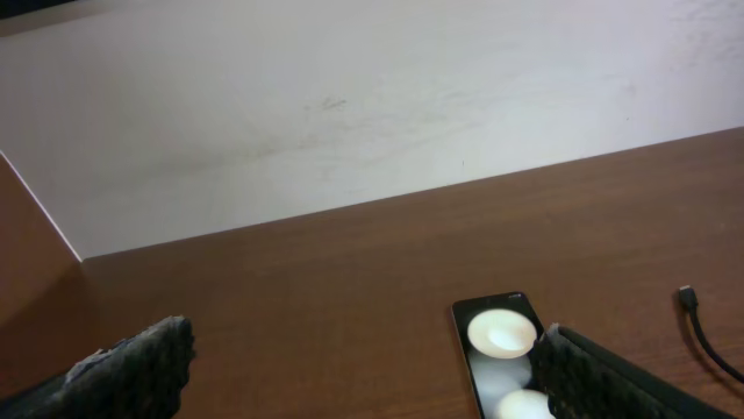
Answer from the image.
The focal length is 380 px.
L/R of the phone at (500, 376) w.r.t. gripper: right
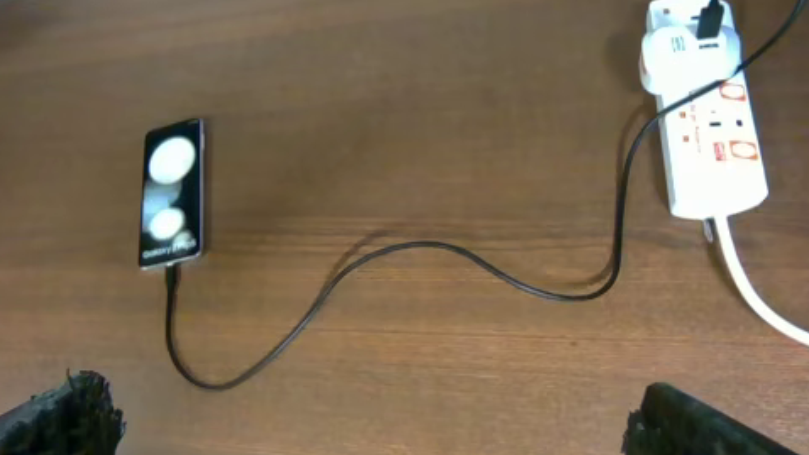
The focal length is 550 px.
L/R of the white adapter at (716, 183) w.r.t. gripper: right
